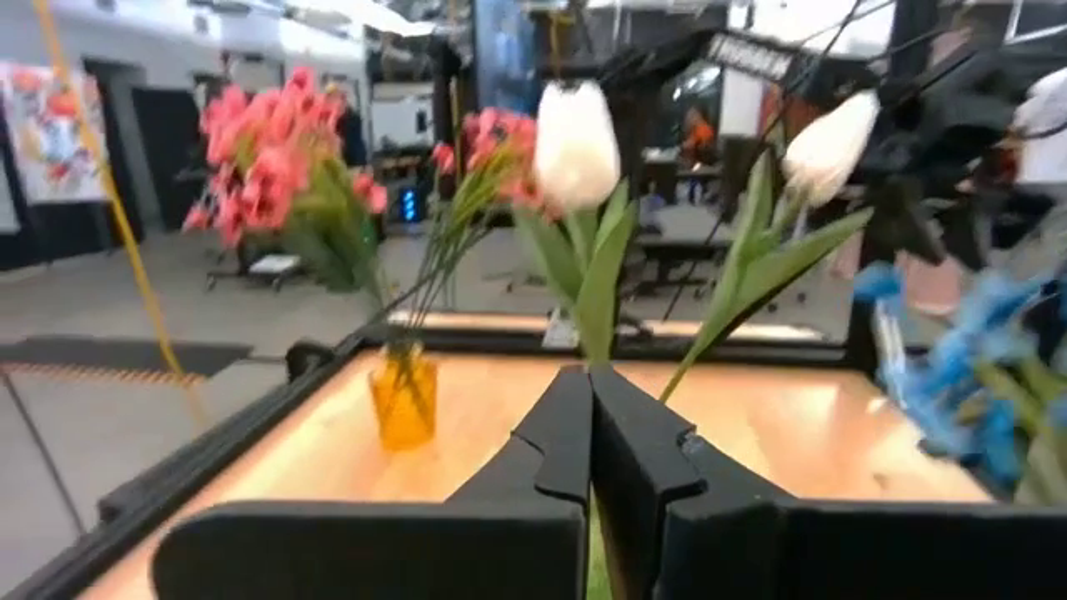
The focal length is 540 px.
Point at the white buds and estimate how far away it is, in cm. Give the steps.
Position in the image: (577, 142)
Edges: (576, 84), (576, 209)
Span in pixels = 209 - 84 = 125 px
Physical span ≈ 5.0 cm
Distance from the camera = focal length × physical span / span in pixels = 540 × 5.0 / 125 = 21.6 cm
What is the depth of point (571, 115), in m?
0.214
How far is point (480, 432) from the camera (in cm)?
62.0
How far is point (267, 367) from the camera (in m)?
3.029
